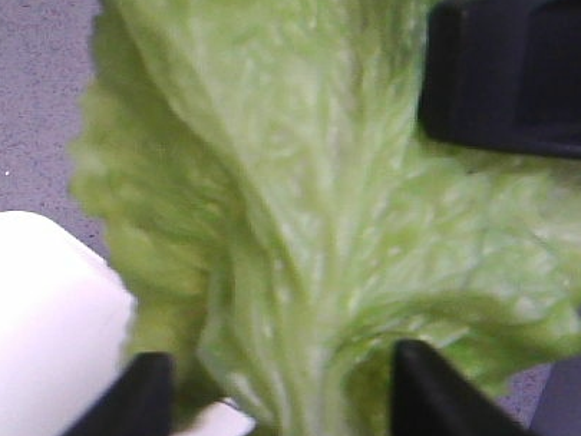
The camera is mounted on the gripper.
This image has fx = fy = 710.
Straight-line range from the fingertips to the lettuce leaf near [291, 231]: 2.9 cm.
